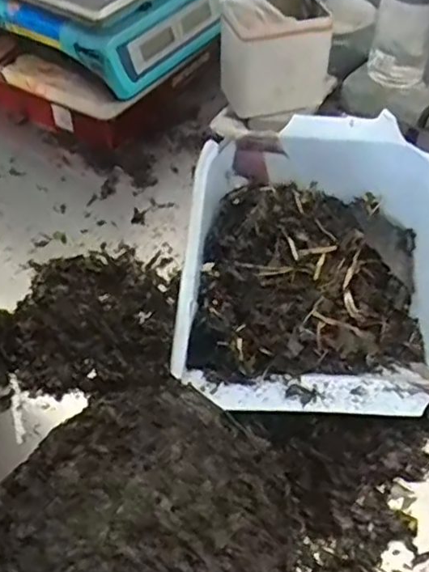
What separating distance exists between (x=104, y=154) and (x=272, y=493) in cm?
56.3

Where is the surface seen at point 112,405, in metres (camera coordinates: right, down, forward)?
(-0.080, 0.094, 0.473)

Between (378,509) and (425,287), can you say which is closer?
(378,509)

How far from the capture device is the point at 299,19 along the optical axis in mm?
788

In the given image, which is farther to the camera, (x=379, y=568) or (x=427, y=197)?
(x=427, y=197)

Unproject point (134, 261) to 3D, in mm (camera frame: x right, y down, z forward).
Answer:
(-89, -26, 693)

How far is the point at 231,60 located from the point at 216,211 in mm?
272

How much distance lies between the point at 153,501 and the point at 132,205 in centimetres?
43.4

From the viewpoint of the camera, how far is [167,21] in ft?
2.66

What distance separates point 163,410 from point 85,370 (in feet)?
0.49

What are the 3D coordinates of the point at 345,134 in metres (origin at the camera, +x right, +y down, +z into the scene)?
(0.133, -0.152, 0.636)

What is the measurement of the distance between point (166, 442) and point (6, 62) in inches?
25.05

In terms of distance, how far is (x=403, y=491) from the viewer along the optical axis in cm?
50.5

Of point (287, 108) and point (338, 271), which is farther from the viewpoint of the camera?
point (287, 108)

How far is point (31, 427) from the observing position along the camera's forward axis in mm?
546

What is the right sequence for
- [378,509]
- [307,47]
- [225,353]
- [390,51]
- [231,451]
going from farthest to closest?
[390,51] → [307,47] → [225,353] → [378,509] → [231,451]

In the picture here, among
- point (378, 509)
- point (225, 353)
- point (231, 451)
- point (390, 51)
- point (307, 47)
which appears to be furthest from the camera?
point (390, 51)

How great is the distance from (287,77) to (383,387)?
436mm

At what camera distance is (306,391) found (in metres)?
0.54

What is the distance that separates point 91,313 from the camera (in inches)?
24.95

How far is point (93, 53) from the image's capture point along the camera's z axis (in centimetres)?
76.0

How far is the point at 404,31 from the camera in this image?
2.929 ft

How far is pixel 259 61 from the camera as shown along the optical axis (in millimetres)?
767
